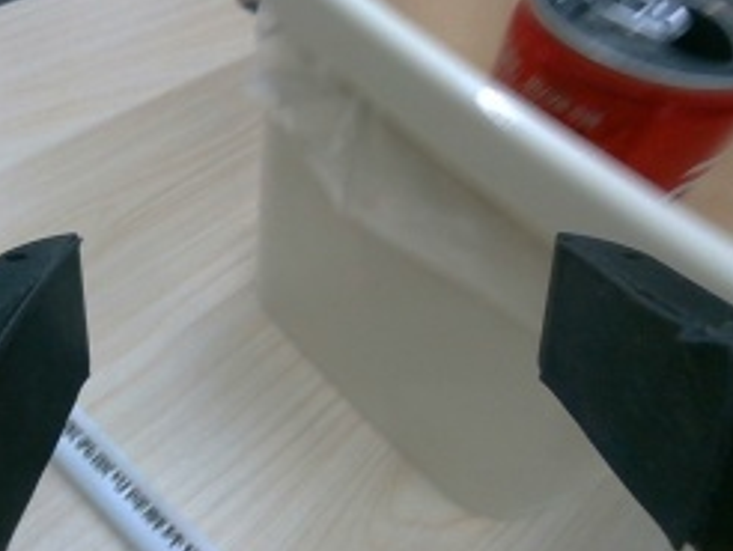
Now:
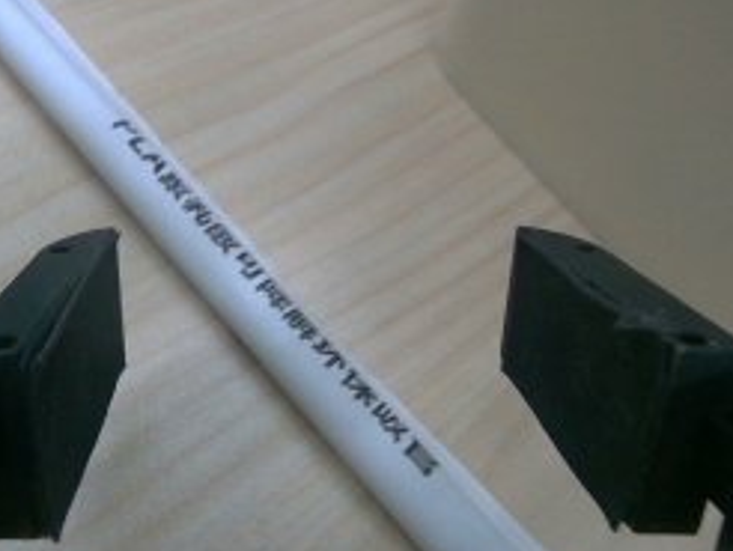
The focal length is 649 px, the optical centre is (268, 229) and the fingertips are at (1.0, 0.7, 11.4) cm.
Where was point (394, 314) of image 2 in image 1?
[225, 494]
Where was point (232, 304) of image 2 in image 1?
[111, 510]
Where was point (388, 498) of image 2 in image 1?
out of view
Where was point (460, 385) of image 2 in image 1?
[268, 540]
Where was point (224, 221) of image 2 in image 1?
[106, 447]
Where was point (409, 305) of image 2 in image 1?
[234, 486]
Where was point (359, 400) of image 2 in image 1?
out of view
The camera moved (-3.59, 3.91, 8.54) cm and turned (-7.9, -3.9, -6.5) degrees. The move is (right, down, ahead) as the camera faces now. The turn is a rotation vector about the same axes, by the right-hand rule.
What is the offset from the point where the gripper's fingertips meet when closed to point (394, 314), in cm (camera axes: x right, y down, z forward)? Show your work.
Same point in image 1: (225, 494)
Lens distortion: small
Corrected for the turn = (225, 494) rotated by (7.9, 3.9, 6.5) degrees = (247, 390)
Parallax in x = 247 − 394 = -147 px
Pixels from centre = 247 − 268 = -21 px
Depth = (focal length × move right − pixels from centre × move ahead) ÷ parallax = (649 × (-3.59) − (-21) × 8.54) ÷ (-147) = (-2329.91 − (-179.34)) ÷ (-147) = -2150.57 ÷ (-147) = 14.6 cm
Right of the camera = (x − centre x) × depth ÷ focal length = (394 − 268) × 14.6 ÷ 649 = 2.8 cm
Down from the camera = (y − centre y) × depth ÷ focal length = (314 − 229) × 14.6 ÷ 649 = 1.9 cm
From the fingertips = (right, down, depth) − fingertips = (2.8, 1.9, 14.6) − (1.0, 0.7, 11.4) = (1.8, 1.2, 3.2) cm
Is that point where the fingertips would close? no
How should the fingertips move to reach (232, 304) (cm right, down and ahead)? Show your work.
Same point in image 1: (111, 510)
Lens distortion: small
Corrected for the turn = (111, 510) rotated by (7.9, 3.9, 6.5) degrees = (139, 390)
Parallax in x = 139 − 232 = -93 px
Pixels from centre = 139 − 268 = -129 px
Depth = (focal length × move right − pixels from centre × move ahead) ÷ parallax = (649 × (-3.59) − (-129) × 8.54) ÷ (-93) = (-2329.91 − (-1101.66)) ÷ (-93) = -1228.25 ÷ (-93) = 13.2 cm
Right of the camera = (x − centre x) × depth ÷ focal length = (232 − 268) × 13.2 ÷ 649 = -0.7 cm
Down from the camera = (y − centre y) × depth ÷ focal length = (304 − 229) × 13.2 ÷ 649 = 1.5 cm
From the fingertips = (right, down, depth) − fingertips = (-0.7, 1.5, 13.2) − (1.0, 0.7, 11.4) = (-1.7, 0.8, 1.8) cm
Is that point where the fingertips would close? no
